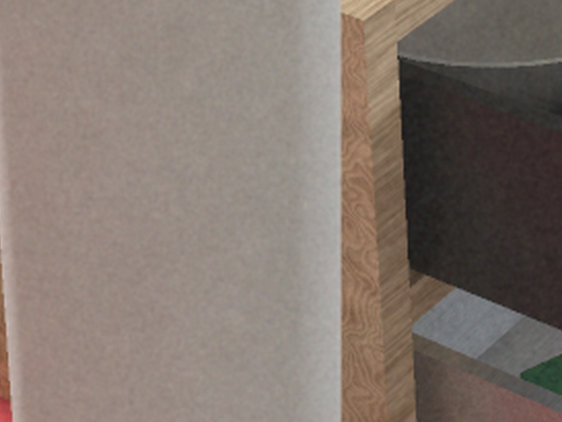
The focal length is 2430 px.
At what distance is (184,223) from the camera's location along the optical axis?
0.528 meters

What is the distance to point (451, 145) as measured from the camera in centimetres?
81.7

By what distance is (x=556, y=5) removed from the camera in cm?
98.8

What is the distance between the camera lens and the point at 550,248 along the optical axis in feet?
2.659

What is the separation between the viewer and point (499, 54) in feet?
3.163
